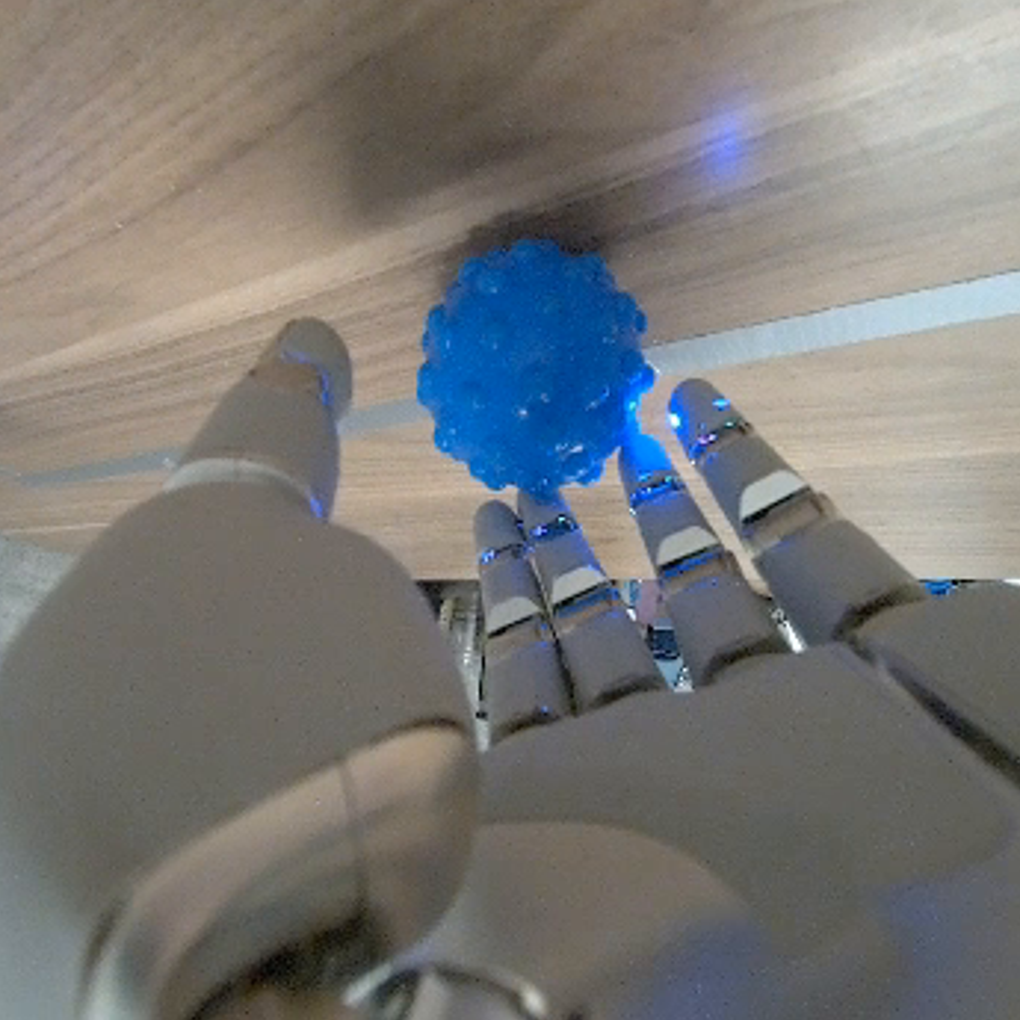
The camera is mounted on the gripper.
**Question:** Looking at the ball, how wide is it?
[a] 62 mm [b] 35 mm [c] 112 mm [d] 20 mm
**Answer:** [a] 62 mm

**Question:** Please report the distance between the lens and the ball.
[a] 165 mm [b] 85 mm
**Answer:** [a] 165 mm

